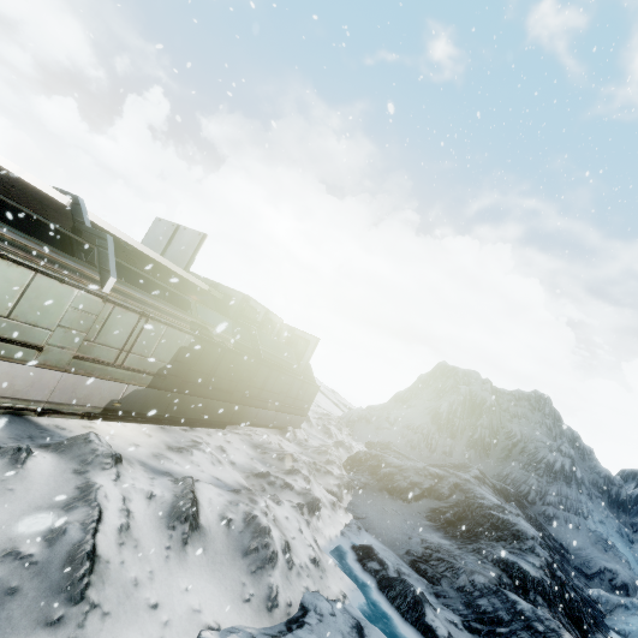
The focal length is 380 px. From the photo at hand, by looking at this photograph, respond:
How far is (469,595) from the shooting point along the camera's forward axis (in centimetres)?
1101

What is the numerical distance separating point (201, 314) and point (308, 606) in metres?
8.66

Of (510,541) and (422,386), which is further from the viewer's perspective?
(422,386)

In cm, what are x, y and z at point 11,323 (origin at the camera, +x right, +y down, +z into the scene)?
(-576, 9, 756)

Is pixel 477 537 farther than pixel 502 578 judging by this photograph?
Yes

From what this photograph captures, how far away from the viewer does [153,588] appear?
6.00 m

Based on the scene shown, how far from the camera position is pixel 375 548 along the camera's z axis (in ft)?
42.2

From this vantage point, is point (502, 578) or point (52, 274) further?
point (502, 578)

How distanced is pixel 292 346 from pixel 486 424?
2187cm

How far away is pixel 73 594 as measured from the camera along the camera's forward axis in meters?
5.13

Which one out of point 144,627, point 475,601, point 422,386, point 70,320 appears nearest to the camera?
point 144,627

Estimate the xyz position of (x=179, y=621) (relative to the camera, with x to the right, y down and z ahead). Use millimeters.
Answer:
(-2009, 4411, 5850)

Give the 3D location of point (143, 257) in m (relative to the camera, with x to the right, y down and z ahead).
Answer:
(-5.56, -1.95, 12.54)

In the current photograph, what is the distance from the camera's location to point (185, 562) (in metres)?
6.84

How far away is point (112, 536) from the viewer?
614 centimetres

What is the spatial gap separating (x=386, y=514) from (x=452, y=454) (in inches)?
721

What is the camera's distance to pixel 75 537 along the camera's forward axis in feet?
18.5

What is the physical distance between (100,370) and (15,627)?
5.70m

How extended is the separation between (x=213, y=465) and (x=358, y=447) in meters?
19.5

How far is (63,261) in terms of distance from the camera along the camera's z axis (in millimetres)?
8445

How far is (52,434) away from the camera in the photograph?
8.16 meters

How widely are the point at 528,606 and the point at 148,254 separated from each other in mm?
15309

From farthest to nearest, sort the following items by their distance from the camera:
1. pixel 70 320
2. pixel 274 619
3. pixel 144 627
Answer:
pixel 70 320, pixel 274 619, pixel 144 627
